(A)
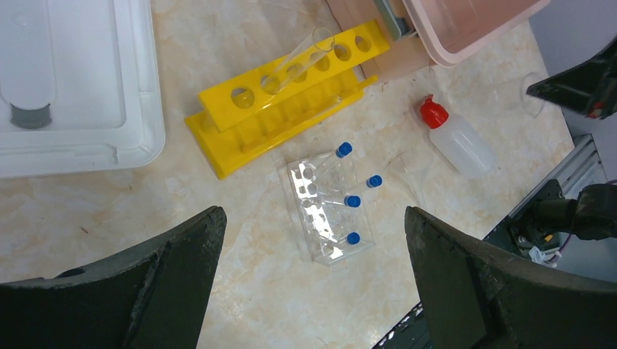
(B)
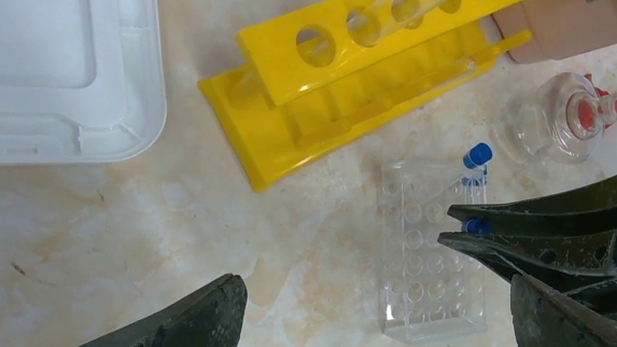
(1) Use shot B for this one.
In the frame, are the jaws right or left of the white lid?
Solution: right
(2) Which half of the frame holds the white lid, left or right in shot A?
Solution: left
